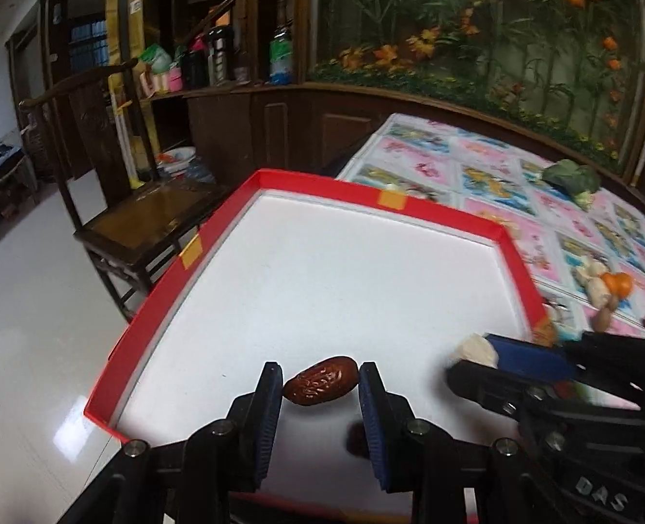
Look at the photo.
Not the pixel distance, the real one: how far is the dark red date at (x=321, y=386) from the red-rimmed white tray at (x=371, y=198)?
206 mm
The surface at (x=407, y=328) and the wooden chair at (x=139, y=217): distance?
882 mm
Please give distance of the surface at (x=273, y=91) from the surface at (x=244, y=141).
294 mm
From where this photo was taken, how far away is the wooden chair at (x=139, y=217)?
788 mm
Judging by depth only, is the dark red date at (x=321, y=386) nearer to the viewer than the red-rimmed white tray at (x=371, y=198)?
yes
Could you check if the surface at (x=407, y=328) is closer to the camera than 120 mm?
no
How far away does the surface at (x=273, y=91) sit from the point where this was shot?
1255 mm
